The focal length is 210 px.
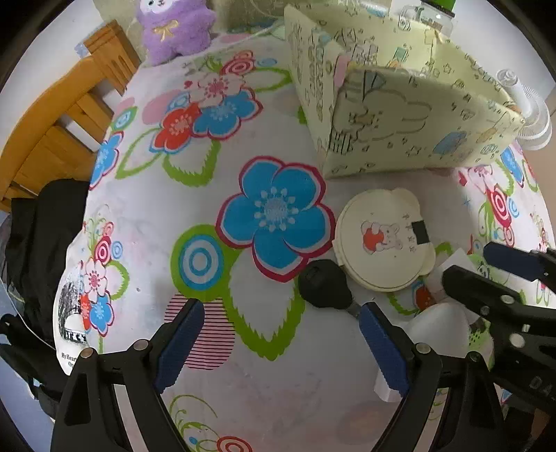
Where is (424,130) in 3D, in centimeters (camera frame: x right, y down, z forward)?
(8.9, -6.9, 9.6)

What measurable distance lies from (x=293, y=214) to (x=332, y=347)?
9.6cm

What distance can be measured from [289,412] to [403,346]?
10.2 centimetres

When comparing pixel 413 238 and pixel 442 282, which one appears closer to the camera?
pixel 442 282

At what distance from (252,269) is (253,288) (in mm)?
13

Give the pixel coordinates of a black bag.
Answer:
[39, 243]

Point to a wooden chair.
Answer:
(69, 114)

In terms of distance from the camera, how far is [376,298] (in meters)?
0.134

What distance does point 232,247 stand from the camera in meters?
0.146

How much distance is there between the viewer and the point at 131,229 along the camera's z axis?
15.5cm

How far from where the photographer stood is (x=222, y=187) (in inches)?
6.20

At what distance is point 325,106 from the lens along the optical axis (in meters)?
0.104

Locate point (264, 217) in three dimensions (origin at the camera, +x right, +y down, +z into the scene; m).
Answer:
(-0.011, -0.018, 0.150)

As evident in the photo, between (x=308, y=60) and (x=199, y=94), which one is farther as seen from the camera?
(x=199, y=94)

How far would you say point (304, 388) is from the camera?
0.398 ft

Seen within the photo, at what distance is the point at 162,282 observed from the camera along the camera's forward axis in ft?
0.471

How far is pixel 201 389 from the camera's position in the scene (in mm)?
123

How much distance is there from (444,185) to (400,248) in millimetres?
92

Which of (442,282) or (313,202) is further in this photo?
(313,202)

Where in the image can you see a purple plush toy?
(173,28)

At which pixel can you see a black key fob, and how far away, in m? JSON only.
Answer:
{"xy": [325, 284], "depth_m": 0.135}

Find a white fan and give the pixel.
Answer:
[531, 114]
